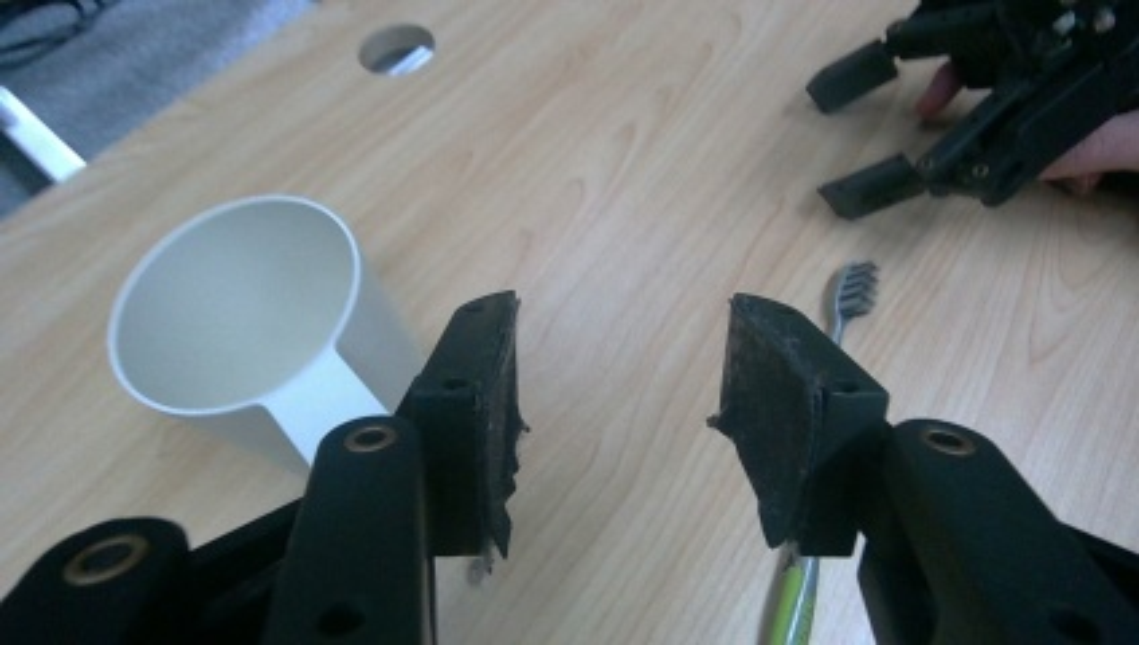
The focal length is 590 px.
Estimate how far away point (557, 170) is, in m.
0.316
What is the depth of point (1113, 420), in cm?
23.3
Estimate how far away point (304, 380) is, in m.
0.155
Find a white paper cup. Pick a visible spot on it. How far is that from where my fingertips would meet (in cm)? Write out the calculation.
Where the fingertips would meet: at (619, 361), depth: about 11.4 cm
White paper cup: at (261, 348), depth: about 22.8 cm
Forward = object depth - fingertip depth = 22.8 - 11.4 = 11.4 cm
Right of the fingertips: about -13.0 cm
Down from the fingertips: about 0.2 cm
Straight-line distance = sqrt(forward^2 + right^2 + down^2) = sqrt(11.4^2 + (-13.0)^2 + 0.2^2) = 17.3 cm
